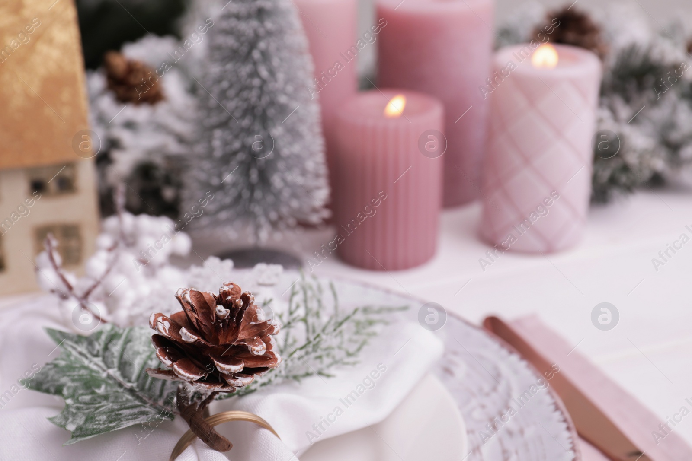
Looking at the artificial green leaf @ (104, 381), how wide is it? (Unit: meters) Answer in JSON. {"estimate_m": 0.040}
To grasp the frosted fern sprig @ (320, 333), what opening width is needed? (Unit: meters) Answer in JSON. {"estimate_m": 0.037}
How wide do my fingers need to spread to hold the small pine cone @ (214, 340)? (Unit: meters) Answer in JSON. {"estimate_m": 0.041}
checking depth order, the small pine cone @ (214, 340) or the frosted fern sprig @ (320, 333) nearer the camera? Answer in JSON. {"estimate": "small pine cone"}
